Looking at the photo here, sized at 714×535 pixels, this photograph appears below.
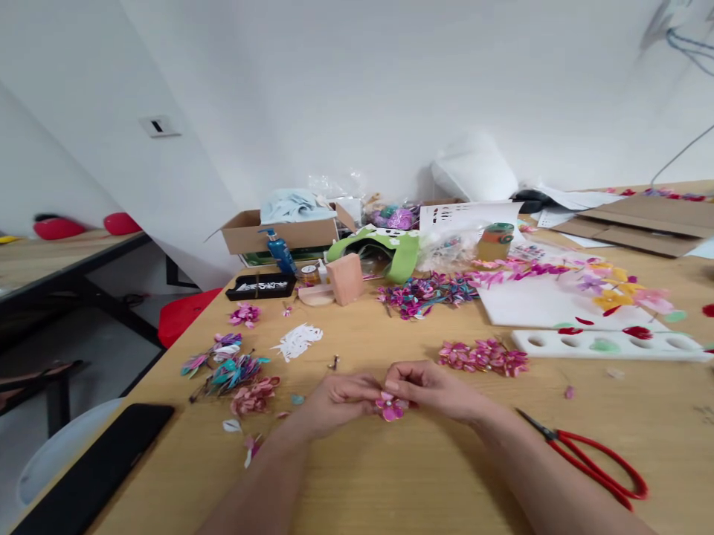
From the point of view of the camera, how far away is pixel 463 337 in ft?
1.431

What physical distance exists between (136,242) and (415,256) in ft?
4.911

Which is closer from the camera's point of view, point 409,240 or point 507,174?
point 409,240

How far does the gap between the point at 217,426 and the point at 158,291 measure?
219.4cm

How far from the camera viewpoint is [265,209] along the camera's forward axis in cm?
75.0

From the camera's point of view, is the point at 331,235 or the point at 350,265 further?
the point at 331,235

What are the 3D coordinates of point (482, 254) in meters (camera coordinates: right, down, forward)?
(0.318, -0.043, 0.587)

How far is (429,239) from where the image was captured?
0.593 meters

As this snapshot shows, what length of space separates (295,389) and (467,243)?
566 mm

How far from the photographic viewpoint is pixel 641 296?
0.419 metres

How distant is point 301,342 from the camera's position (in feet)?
1.531

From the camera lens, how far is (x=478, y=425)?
252 millimetres

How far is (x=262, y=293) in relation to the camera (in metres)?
0.595

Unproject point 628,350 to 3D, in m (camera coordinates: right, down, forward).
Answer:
(0.433, 0.175, 0.371)

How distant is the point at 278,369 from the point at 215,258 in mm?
1228

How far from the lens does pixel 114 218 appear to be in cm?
115.4

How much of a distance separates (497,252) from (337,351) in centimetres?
49.5

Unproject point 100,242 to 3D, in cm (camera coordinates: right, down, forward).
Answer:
(-132.0, -16.8, 120.0)

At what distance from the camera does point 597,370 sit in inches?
14.00

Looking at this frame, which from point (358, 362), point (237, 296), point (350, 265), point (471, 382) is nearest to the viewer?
point (471, 382)

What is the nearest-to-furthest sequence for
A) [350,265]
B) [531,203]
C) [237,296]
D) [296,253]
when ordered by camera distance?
[350,265]
[237,296]
[296,253]
[531,203]

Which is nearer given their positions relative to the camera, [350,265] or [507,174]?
[350,265]

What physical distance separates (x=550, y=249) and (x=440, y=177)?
58.4 centimetres
